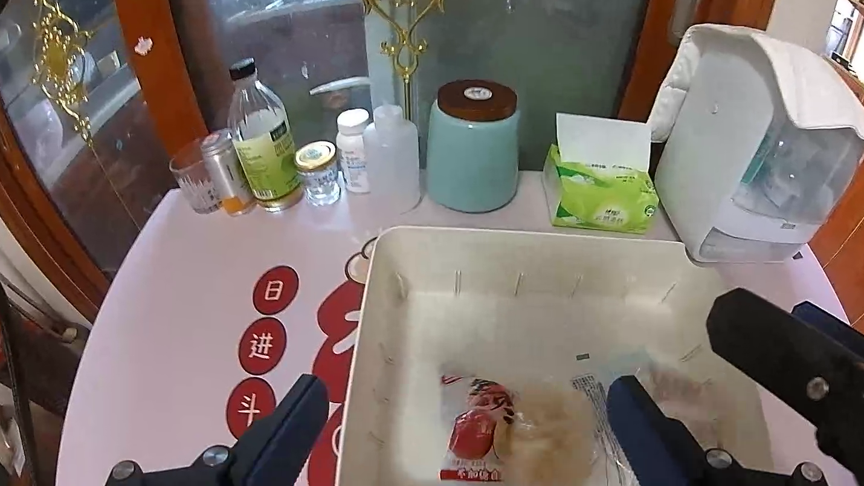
I need the width of the teal canister. Give it in inches. Digits only. -> 3.9
Now find how far the teal canister at [473, 142] is from the white tray at [447, 295]. Give it in inches. Digits only. -> 6.3
What depth does the camera see the teal canister at (inches)? Digits only. -> 14.4
